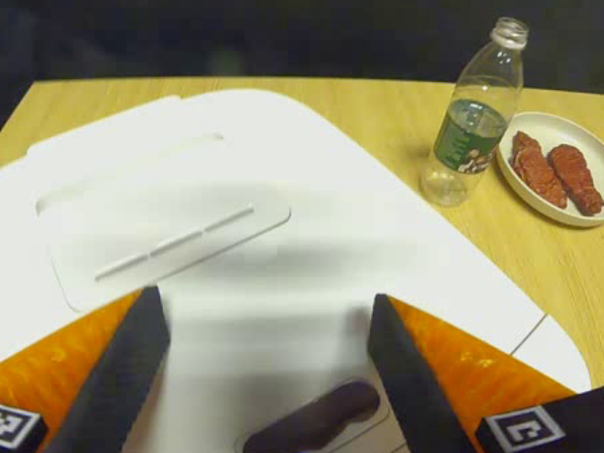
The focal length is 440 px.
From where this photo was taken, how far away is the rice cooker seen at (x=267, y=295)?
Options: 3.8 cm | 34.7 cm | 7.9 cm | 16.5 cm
16.5 cm
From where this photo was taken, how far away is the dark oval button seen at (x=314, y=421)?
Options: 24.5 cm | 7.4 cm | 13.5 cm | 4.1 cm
13.5 cm
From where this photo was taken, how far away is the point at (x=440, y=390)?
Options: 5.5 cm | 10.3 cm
10.3 cm
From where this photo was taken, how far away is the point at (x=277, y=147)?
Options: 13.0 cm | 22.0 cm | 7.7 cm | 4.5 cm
22.0 cm
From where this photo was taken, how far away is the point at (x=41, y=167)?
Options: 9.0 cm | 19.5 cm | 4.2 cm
19.5 cm
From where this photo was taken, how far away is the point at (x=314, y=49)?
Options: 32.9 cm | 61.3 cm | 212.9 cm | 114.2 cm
61.3 cm
